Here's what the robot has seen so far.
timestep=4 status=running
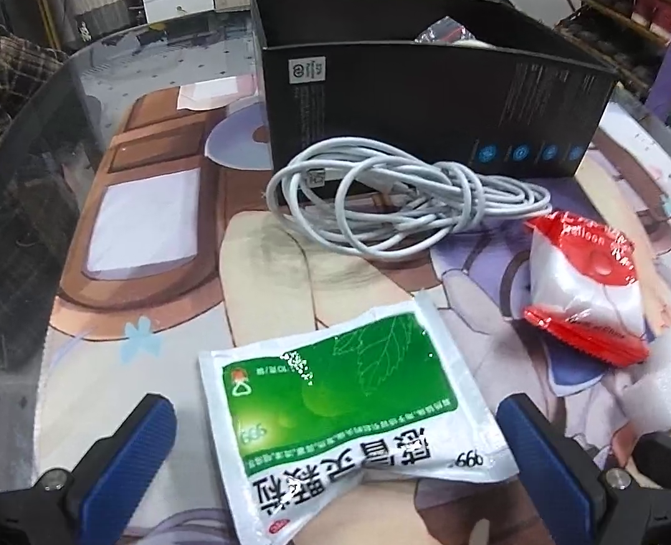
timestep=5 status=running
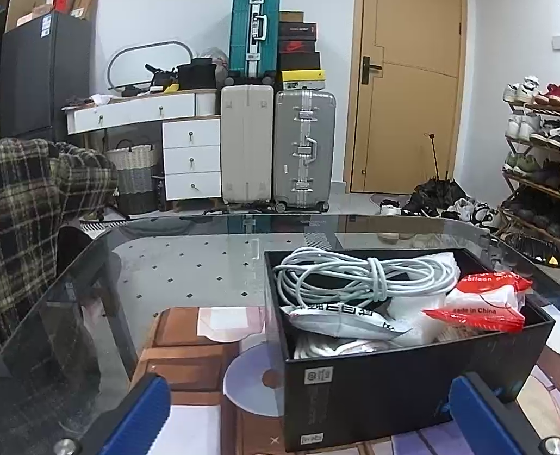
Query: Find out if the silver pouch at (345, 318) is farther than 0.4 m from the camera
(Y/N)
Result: N
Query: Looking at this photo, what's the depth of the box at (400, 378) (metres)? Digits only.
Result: 0.147
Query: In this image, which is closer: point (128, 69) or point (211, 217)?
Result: point (211, 217)
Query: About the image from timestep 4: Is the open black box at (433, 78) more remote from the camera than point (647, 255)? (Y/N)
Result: N
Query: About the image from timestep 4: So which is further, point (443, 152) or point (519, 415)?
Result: point (443, 152)
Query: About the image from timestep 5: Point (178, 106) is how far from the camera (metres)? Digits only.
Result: 1.773
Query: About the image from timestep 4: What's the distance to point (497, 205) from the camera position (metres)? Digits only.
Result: 0.147
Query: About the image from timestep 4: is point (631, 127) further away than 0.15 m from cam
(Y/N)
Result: Y
